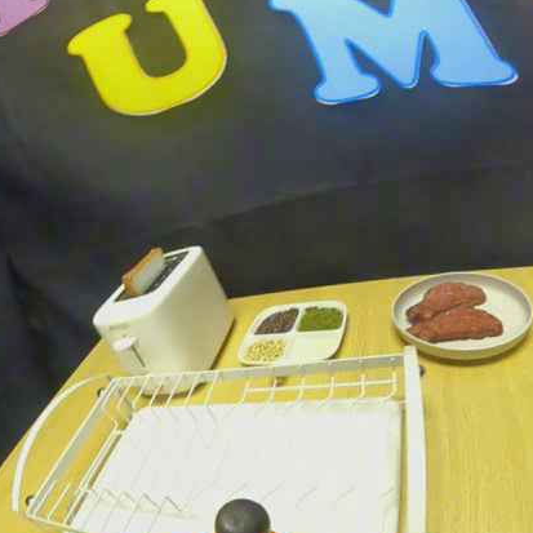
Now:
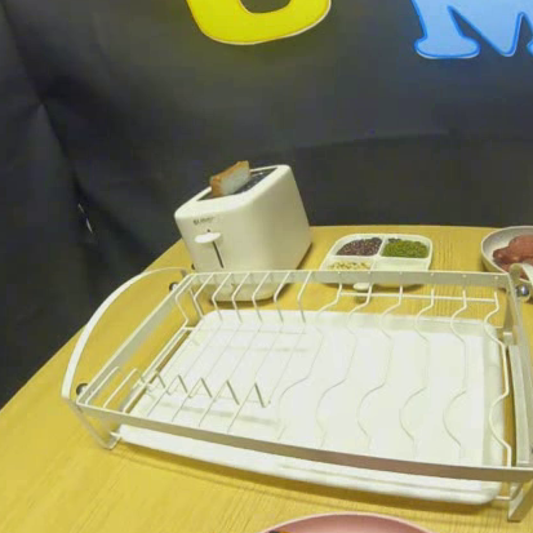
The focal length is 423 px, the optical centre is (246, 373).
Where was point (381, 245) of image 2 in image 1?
[298, 317]
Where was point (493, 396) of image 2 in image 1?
[384, 486]
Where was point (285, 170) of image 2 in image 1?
[197, 253]
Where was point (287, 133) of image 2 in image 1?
[198, 206]
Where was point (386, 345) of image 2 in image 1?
[294, 433]
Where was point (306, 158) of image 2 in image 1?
[221, 228]
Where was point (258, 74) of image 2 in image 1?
[162, 149]
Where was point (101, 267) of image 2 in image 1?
[50, 350]
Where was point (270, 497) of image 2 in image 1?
out of view
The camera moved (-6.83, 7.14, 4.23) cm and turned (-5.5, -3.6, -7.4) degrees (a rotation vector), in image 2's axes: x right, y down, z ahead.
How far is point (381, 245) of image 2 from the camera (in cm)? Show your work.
In image 1: (298, 317)
Lens distortion: too large to triangulate
Estimated depth ≈ 59.5 cm
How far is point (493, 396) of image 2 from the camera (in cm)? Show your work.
In image 1: (384, 486)
Lens distortion: too large to triangulate
Estimated depth ≈ 31.7 cm
